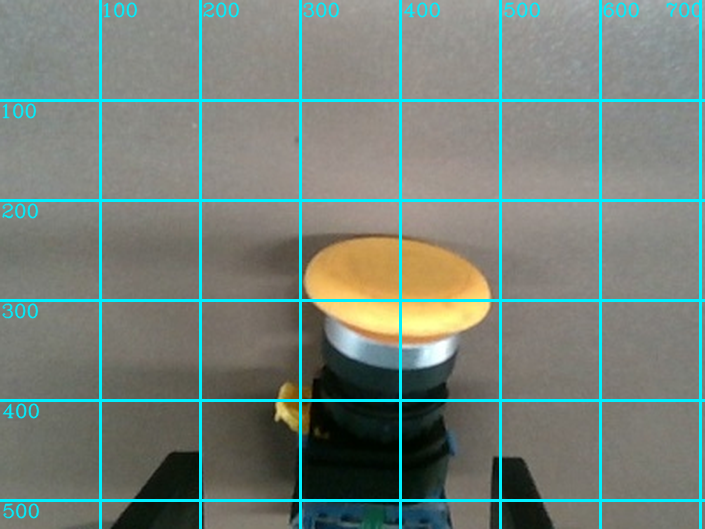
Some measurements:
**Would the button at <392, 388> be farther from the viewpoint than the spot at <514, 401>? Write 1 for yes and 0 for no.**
0

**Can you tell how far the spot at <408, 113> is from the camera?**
14.5cm

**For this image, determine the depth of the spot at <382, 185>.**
15.1cm

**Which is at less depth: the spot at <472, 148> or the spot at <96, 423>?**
the spot at <472, 148>

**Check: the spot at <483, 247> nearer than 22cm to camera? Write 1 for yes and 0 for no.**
1

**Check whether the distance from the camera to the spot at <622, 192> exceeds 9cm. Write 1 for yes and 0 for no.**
1

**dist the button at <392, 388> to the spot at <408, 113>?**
5.9cm

